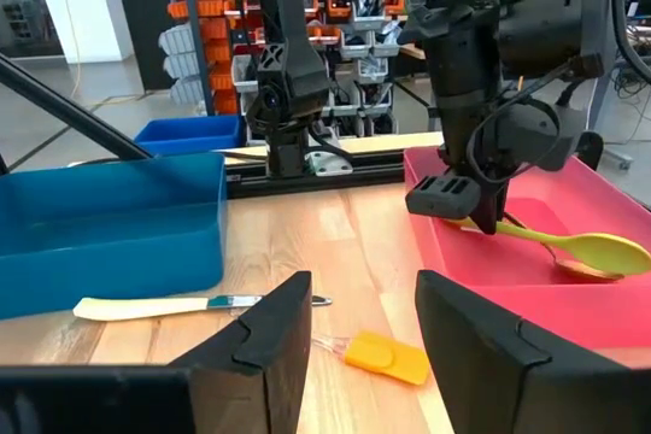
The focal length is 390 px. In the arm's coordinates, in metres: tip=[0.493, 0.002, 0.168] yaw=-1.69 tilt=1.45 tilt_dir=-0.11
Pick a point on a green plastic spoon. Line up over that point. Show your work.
Green plastic spoon: pixel (582, 248)
Spot straight below the gripper: below the image
Error right in the image ≈ 0.207 m
Error up in the image ≈ 0.203 m
Image right, in the arm's axes = (cos(yaw), sin(yaw)) = (cos(-1.69), sin(-1.69)) = (-0.119, -0.993)
Image up, in the arm's axes = (-sin(yaw), cos(yaw)) = (0.993, -0.119)
Move = error right · image right + error up · image up = 0.207 · (-0.119, -0.993) + 0.203 · (0.993, -0.119) = (0.177, -0.230) m
Target = tip + move = (0.493, 0.002) + (0.177, -0.230) = (0.670, -0.228) m
Length of the move = √(0.177² + (-0.230)²) = 0.290 m
Lined up already (within 0.02 m)? 0.290 ≥ 0.02, so no
